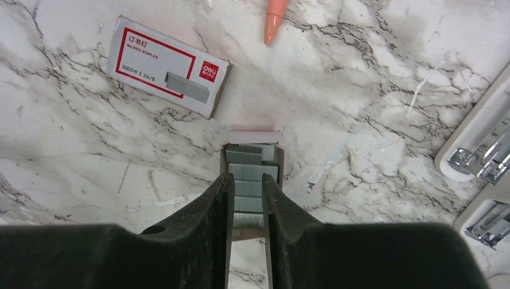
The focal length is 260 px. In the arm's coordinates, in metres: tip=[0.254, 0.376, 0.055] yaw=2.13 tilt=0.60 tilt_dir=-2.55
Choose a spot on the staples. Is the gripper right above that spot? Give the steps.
Staples: pixel (252, 165)
Spot straight below the gripper: (250, 161)
Error right in the picture: about 0.001 m
Error up in the picture: about -0.003 m
Picture right, in the arm's axes = (cos(yaw), sin(yaw)) = (cos(2.13), sin(2.13)) = (-0.531, 0.848)
Picture up, in the arm's axes = (-sin(yaw), cos(yaw)) = (-0.848, -0.531)
Move = error right * picture right + error up * picture up = 0.001 * (-0.531, 0.848) + (-0.003) * (-0.848, -0.531) = (0.002, 0.002) m
Target = tip + move = (0.254, 0.376) + (0.002, 0.002) = (0.256, 0.378) m
Length of the move = sqrt(0.002^2 + 0.002^2) = 0.003 m
Lined up (within 0.02 m)? 0.003 < 0.02, so yes
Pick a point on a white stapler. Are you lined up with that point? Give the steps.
White stapler: pixel (478, 153)
Spot straight below the gripper: (250, 161)
Error right in the picture: about 0.145 m
Error up in the picture: about 0.009 m
Picture right, in the arm's axes = (cos(yaw), sin(yaw)) = (cos(2.13), sin(2.13)) = (-0.531, 0.848)
Picture up, in the arm's axes = (-sin(yaw), cos(yaw)) = (-0.848, -0.531)
Move = error right * picture right + error up * picture up = 0.145 * (-0.531, 0.848) + 0.009 * (-0.848, -0.531) = (-0.085, 0.118) m
Target = tip + move = (0.254, 0.376) + (-0.085, 0.118) = (0.169, 0.494) m
Length of the move = sqrt((-0.085)^2 + 0.118^2) = 0.145 m
Lined up (within 0.02 m)? 0.145 >= 0.02, so no
